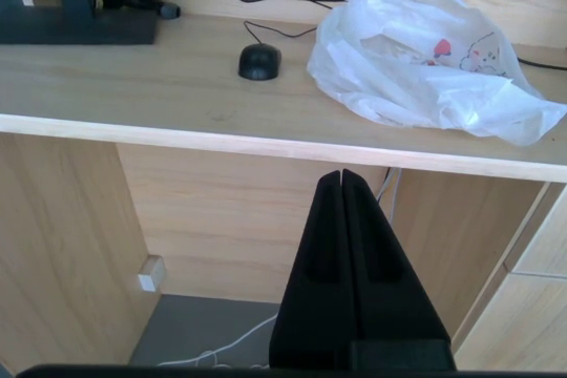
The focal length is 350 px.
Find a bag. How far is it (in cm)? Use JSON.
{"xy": [429, 89], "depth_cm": 27.5}
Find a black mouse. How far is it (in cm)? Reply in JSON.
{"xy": [259, 56], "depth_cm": 42.5}
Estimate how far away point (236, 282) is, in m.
1.177
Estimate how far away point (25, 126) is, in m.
0.325
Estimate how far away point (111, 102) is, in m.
0.355
